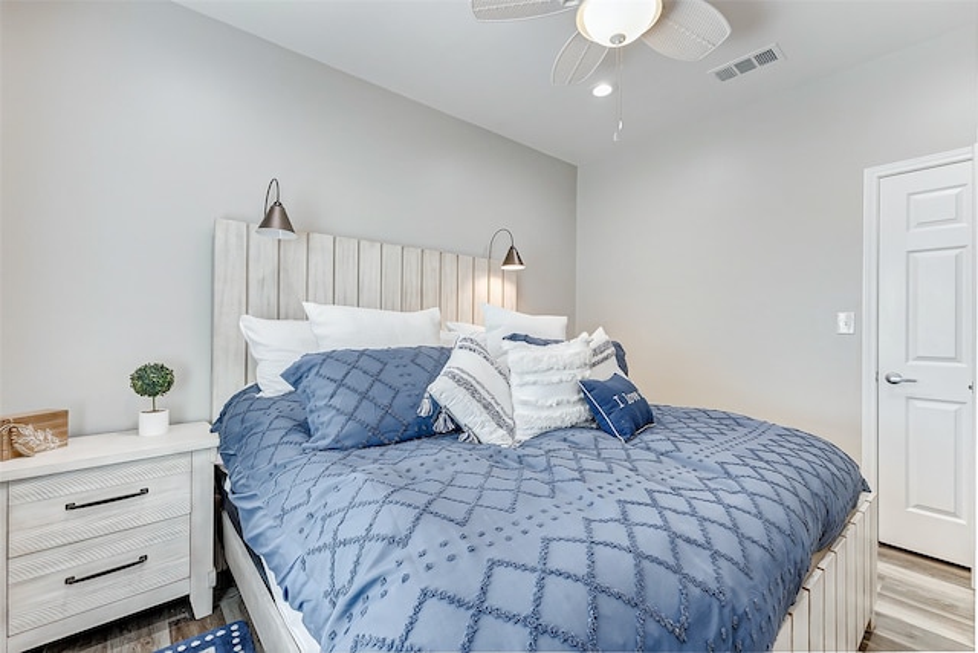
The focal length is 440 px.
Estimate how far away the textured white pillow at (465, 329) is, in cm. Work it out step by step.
Endpoints: (444, 328), (485, 331)
Actual size ≈ 24.2 cm
Apparent size = √((485 − 444)² + (331 − 328)²) = 41 px
Depth = focal length × actual size ÷ apparent size = 440 × 24.2 ÷ 41 = 259.7 cm
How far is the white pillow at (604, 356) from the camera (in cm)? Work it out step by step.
Endpoints: (602, 326), (602, 380)
Actual size ≈ 24.8 cm
Apparent size = 380 − 326 = 54 px
Depth = focal length × actual size ÷ apparent size = 440 × 24.8 ÷ 54 = 202.1 cm
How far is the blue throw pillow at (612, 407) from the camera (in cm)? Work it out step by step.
Endpoints: (588, 378), (628, 441)
Actual size ≈ 28.8 cm
Apparent size = √((628 − 588)² + (441 − 378)²) = 75 px
Depth = focal length × actual size ÷ apparent size = 440 × 28.8 ÷ 75 = 169.0 cm
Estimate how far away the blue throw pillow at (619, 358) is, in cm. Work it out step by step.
Endpoints: (617, 341), (626, 376)
Actual size ≈ 18.5 cm
Apparent size = √((626 − 617)² + (376 − 341)²) = 36 px
Depth = focal length × actual size ÷ apparent size = 440 × 18.5 ÷ 36 = 226.1 cm
